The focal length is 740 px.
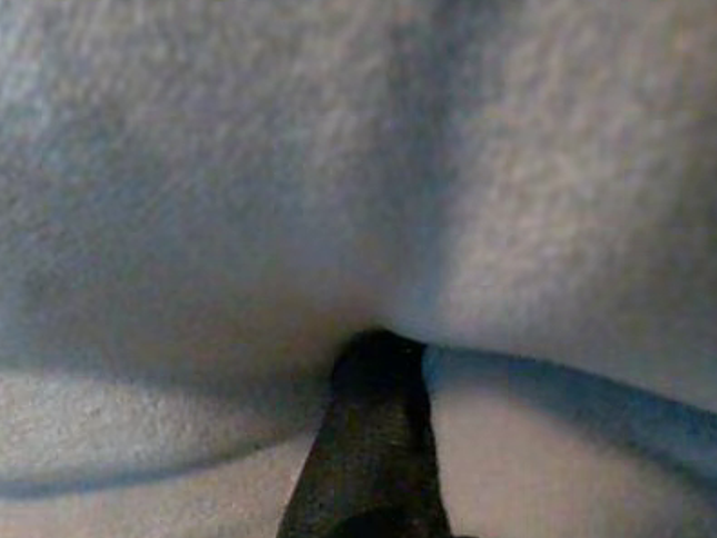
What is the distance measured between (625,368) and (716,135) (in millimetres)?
21

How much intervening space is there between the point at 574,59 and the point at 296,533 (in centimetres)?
4.7

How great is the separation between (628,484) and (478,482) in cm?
1.3

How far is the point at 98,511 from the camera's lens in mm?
100

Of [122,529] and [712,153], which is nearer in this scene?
[712,153]

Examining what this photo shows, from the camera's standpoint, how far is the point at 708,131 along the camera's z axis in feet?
0.196

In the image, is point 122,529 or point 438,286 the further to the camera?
point 122,529

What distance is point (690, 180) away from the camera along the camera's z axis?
0.201 feet

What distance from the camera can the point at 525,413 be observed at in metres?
0.066

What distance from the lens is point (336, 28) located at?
0.064 m

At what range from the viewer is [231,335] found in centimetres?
7.4

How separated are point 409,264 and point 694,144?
26 millimetres

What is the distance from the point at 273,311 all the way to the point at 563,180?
0.029 m

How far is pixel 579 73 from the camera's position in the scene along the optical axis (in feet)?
0.203

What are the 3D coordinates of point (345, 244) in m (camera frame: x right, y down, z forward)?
(-0.001, -0.002, 0.061)

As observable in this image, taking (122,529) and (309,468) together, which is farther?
(122,529)

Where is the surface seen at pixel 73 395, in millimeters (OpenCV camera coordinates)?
(-33, 15, 85)

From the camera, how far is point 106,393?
0.084m

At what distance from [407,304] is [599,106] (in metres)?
0.024

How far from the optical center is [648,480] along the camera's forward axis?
0.060 metres

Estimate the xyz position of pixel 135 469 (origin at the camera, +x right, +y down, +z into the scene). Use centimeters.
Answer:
(-2.8, 2.6, 9.3)
